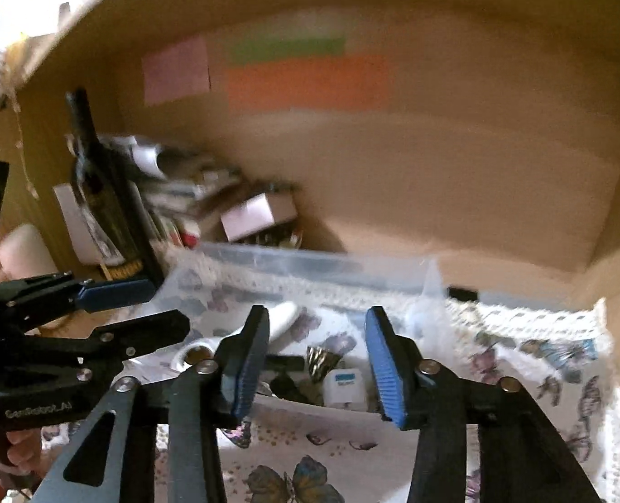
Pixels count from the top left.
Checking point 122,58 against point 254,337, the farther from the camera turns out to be point 122,58.
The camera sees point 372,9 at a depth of 202 mm.
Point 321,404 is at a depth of 215 mm.
